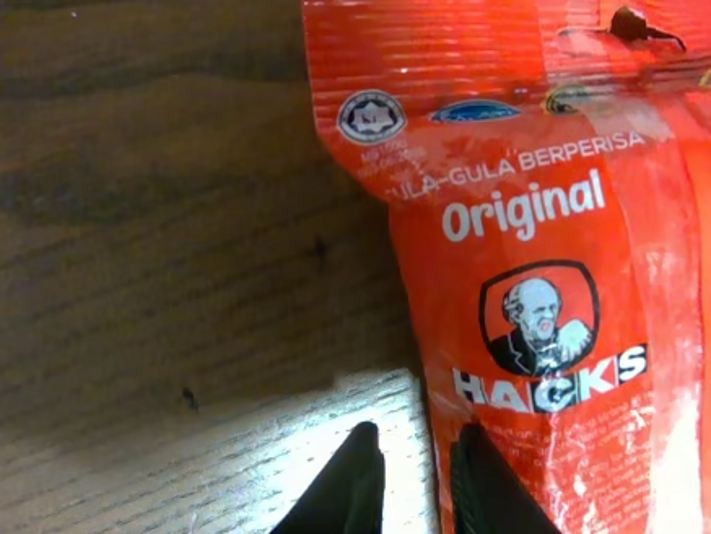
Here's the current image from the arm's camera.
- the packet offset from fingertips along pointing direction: 0.005m
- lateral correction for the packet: Right
